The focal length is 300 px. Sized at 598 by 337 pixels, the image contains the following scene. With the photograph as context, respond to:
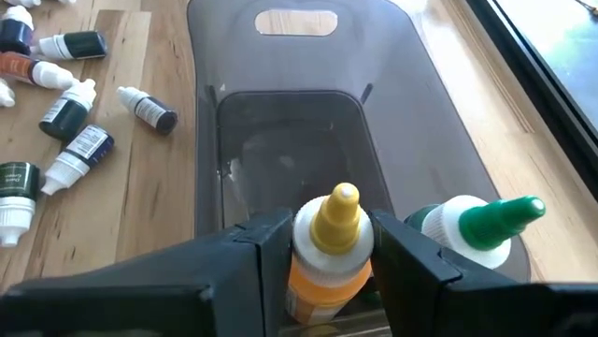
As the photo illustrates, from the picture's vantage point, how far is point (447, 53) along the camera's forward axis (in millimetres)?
318

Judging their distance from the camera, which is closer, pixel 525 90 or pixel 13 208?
pixel 13 208

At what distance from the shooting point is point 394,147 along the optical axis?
24.4 cm

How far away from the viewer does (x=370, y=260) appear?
98 millimetres

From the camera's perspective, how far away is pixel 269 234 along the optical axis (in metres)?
0.074

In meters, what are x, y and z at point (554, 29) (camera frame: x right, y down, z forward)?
(1.651, -0.918, 1.978)

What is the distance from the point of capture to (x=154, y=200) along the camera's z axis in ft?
0.637

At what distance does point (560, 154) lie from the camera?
269 millimetres

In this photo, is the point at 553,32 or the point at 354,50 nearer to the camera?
the point at 354,50

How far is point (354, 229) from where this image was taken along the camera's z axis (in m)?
0.090

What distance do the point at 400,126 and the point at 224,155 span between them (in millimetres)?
145

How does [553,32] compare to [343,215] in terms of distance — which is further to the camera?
[553,32]

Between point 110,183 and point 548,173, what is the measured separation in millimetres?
341

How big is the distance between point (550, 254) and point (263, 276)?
248 millimetres

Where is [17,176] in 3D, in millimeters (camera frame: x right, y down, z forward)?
(-164, 4, 171)

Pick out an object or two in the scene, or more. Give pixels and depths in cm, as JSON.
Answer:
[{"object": "bin", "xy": [281, 123], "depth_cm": 23.7}, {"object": "yellow bottle", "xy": [329, 252], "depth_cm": 9.3}]

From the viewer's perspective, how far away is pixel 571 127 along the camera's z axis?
270mm

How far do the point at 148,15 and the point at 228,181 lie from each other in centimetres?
18.8
